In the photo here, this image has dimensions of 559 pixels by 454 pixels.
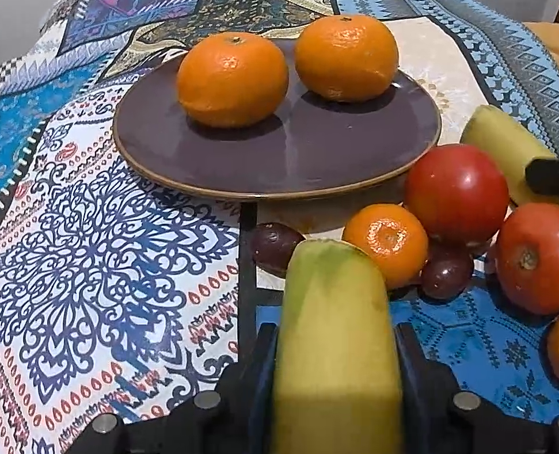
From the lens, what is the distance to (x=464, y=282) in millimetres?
128

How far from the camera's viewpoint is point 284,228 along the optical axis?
14.2cm

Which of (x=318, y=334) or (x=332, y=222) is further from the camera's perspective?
(x=332, y=222)

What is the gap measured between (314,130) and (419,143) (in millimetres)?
60

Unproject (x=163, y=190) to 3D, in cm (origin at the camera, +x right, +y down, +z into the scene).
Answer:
(-5.8, -1.8, 16.9)

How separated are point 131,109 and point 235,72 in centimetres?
7.1

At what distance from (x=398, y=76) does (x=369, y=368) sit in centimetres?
21.2

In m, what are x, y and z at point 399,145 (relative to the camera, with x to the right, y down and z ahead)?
(0.063, -0.045, 0.179)

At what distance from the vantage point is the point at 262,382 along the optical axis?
0.09 metres

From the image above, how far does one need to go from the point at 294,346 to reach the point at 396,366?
0.098 feet

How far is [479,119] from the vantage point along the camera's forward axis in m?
0.17

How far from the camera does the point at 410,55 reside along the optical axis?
253mm

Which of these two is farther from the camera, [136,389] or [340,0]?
[340,0]

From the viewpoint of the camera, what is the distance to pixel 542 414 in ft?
0.31

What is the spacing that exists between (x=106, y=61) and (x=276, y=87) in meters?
0.25

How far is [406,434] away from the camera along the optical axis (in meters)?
0.07

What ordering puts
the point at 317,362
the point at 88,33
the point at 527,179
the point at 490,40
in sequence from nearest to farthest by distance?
the point at 317,362
the point at 527,179
the point at 490,40
the point at 88,33

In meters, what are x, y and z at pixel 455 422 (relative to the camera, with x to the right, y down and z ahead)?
(0.039, 0.045, 0.064)

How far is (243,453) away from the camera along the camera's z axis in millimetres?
65

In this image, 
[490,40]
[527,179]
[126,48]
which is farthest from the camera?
[126,48]

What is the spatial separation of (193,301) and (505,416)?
4.30 inches

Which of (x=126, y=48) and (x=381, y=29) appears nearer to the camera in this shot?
(x=381, y=29)

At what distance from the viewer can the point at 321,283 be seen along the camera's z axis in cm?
10.7
